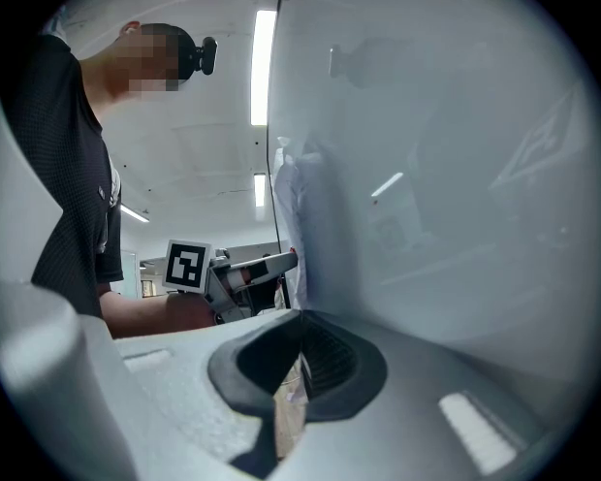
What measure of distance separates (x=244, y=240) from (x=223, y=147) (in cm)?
263.8

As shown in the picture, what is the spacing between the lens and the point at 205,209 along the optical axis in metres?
4.14

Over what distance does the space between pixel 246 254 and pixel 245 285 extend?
4.96 metres

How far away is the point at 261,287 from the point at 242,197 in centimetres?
446.6

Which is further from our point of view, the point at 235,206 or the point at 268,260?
the point at 235,206

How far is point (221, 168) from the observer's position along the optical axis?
9.959 feet

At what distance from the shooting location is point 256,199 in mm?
3198

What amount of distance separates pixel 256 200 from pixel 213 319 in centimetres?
333.6

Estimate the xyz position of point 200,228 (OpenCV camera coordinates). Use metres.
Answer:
(-3.178, -0.375, 4.109)

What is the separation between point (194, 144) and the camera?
227.3cm

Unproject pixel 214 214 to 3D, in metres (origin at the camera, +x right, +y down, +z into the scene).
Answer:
(-2.716, -0.806, 4.215)

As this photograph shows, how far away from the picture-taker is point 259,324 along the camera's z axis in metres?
0.08

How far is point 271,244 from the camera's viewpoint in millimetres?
4689

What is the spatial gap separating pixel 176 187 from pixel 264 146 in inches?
105.85

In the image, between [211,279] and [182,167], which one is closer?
[211,279]

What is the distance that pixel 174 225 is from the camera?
12.879 ft

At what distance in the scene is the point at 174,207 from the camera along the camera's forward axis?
380.3 cm

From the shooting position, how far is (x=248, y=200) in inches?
170.61

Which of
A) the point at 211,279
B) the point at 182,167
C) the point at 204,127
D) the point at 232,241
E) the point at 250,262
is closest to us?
the point at 211,279

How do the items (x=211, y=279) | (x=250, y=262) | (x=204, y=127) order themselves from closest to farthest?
(x=211, y=279)
(x=250, y=262)
(x=204, y=127)

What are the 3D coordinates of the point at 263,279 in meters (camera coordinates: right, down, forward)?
(-0.057, 0.060, 0.216)

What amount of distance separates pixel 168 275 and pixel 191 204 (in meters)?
5.07

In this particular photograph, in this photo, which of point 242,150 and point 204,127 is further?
point 242,150
